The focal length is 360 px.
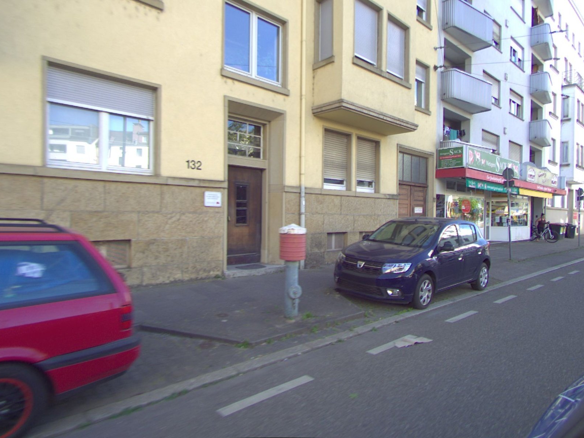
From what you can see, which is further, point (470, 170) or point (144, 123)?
point (470, 170)

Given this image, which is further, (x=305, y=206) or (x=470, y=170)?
(x=470, y=170)

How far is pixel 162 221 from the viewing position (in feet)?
22.6

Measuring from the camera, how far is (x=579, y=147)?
27002 millimetres

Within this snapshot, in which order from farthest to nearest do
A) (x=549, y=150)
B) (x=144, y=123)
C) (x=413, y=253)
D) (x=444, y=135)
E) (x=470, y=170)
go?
1. (x=549, y=150)
2. (x=444, y=135)
3. (x=470, y=170)
4. (x=144, y=123)
5. (x=413, y=253)

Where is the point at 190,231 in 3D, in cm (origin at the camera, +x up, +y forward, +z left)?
(-24, 729, 206)

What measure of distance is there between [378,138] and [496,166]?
22.4 ft

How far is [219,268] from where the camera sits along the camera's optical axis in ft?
25.5

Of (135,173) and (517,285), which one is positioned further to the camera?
(517,285)

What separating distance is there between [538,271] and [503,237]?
10766 millimetres

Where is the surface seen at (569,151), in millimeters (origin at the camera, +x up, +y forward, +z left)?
(4779, 27415, -20467)

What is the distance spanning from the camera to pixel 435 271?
21.2 ft

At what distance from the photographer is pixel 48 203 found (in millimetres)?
5639

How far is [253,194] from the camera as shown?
912cm

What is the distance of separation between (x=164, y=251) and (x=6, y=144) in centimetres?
298

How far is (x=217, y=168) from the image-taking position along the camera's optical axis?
305 inches

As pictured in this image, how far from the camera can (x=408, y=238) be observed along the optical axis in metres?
6.89

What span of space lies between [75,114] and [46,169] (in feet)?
3.75

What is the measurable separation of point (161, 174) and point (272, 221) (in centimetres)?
318

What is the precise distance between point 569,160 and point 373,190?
23810mm

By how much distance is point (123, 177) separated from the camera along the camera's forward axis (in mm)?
6372

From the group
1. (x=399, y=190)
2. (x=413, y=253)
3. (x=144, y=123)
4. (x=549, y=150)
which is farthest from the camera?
(x=549, y=150)

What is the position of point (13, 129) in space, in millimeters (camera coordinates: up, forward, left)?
(1309, 5341, 4234)
